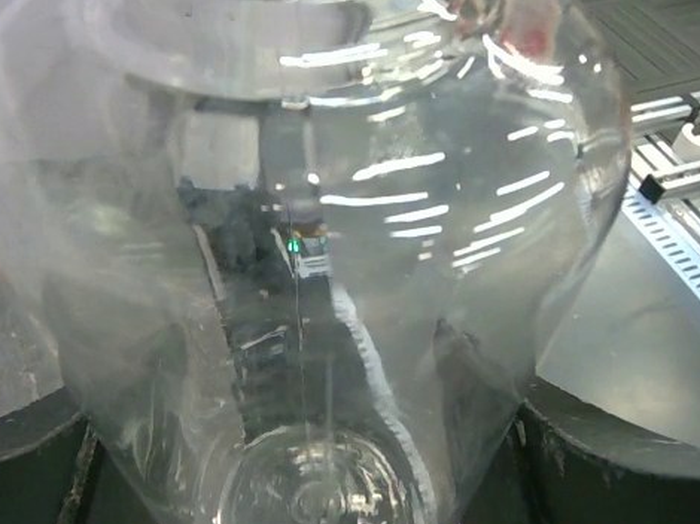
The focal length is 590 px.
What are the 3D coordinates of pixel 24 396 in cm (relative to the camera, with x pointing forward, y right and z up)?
(50.6, -29.2, -12.1)

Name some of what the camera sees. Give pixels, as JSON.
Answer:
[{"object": "bottle", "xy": [279, 244]}]

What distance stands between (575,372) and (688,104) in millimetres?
436

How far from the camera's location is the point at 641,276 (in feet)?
2.06

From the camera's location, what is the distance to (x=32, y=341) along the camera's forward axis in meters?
0.54

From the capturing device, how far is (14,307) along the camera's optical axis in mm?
564

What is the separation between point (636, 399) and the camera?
21.28 inches

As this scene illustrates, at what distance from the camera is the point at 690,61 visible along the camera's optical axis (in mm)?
2215

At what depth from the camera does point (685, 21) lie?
240.4cm

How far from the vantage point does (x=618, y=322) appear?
1.937ft

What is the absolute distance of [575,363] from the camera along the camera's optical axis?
0.56 meters

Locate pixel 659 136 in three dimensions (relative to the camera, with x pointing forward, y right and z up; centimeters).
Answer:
(77.1, 39.8, 16.3)
